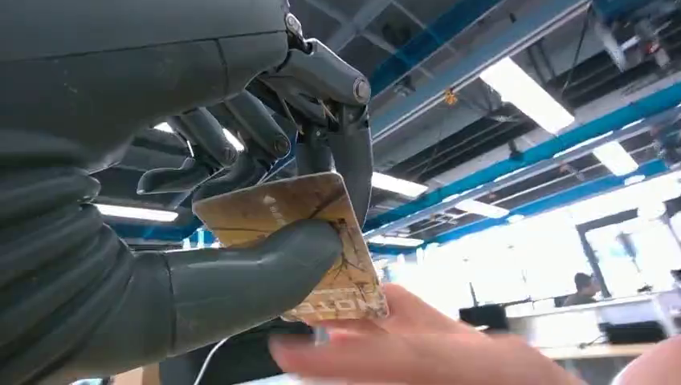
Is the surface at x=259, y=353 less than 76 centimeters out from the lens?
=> Yes.
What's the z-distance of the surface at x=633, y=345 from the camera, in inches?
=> 60.9 inches.
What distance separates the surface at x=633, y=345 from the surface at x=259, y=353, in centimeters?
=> 179.4 centimeters.
